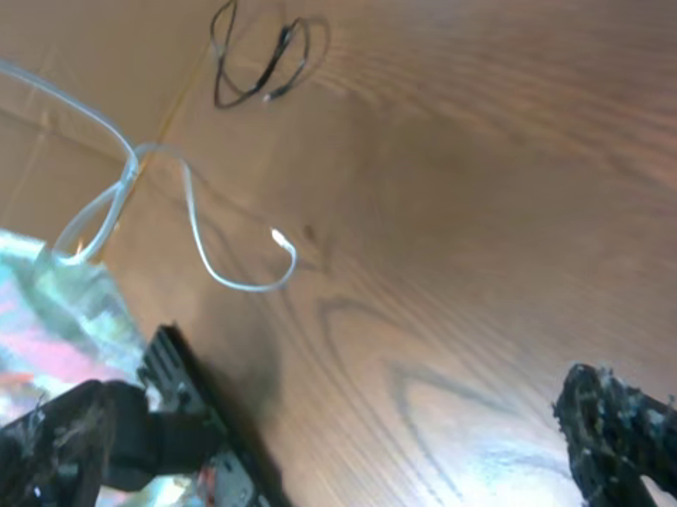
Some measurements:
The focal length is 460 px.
[request] What's the front-to-back distance from the spot at column 583, row 417 to the spot at column 656, row 92, relative to the camera? Round it. Reply in plain English.
[reply] Just about 23cm.
[request] the spot at column 148, row 452 further than 82cm from cam
Yes or no?
[reply] no
[request] What is the distance between the spot at column 597, row 90 and the spot at column 656, row 92, measured point to point? Round it. Reply in plain English.
[reply] They're about 4cm apart.
[request] Work out how far the spot at column 26, row 71 is from the camera's viewpoint. Round it. Reply in plain English.
[reply] About 71cm from the camera.
[request] how much behind the spot at column 597, row 90 is the spot at column 377, row 333
Round it. Reply in plain English.
[reply] Depth difference is 7cm.
[request] Checking: how far is the spot at column 223, row 440 from my camera right now? Round it. Reply in plain English.
[reply] Around 47cm.
[request] Please compute the straight-line distance between the spot at column 377, row 333 and the spot at column 148, row 452. Round it. Reply in plain English.
[reply] The distance is about 23cm.
